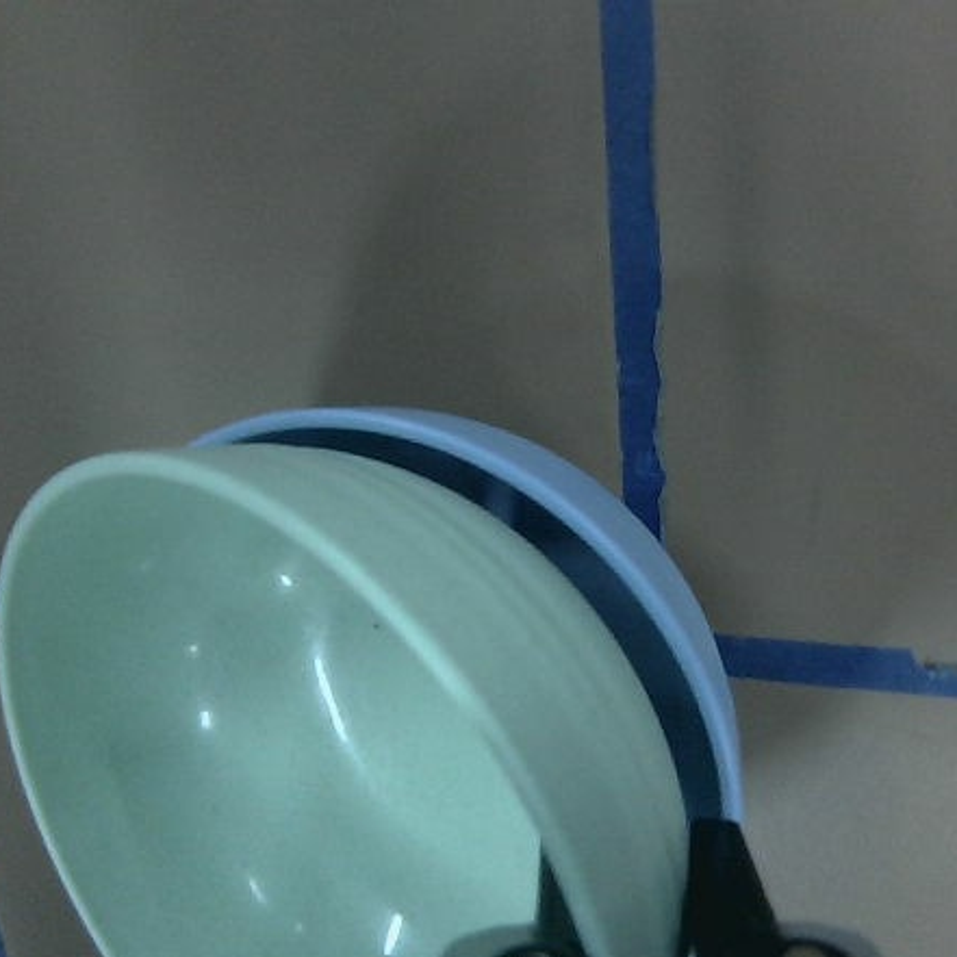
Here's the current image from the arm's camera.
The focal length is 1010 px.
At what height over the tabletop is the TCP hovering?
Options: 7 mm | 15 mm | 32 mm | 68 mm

68 mm

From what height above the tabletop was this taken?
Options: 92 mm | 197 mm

197 mm

